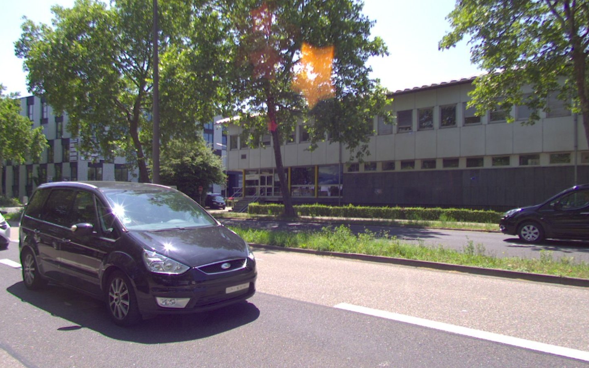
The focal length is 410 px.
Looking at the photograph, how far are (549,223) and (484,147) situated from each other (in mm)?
14826

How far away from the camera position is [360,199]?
31.8 m

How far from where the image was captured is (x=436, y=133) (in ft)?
91.4

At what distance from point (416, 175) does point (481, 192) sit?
4.37m

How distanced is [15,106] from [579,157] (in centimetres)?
6817

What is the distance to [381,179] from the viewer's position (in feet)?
101

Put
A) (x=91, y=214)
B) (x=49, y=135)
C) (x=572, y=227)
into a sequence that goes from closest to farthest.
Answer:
1. (x=91, y=214)
2. (x=572, y=227)
3. (x=49, y=135)

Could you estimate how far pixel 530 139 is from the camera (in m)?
24.4

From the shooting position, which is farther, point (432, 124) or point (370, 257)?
point (432, 124)

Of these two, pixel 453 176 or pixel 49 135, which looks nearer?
pixel 453 176

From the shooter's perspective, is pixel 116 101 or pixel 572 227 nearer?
pixel 572 227

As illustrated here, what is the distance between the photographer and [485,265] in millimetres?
7789

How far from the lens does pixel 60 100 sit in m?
27.0

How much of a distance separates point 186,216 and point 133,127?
2693 cm

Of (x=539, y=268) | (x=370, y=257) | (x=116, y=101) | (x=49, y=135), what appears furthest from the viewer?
(x=49, y=135)

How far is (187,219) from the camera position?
20.2ft

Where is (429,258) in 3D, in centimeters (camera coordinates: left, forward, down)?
(-276, 854, 150)

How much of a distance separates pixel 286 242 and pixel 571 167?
2021cm

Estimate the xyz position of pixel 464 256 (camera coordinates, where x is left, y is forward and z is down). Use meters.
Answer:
(-3.57, 8.79, 1.49)

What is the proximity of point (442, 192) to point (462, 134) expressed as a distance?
3909 millimetres

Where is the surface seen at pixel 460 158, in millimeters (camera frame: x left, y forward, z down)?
(-10774, 27346, -1589)

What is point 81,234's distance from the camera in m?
5.21

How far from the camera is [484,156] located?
1039 inches
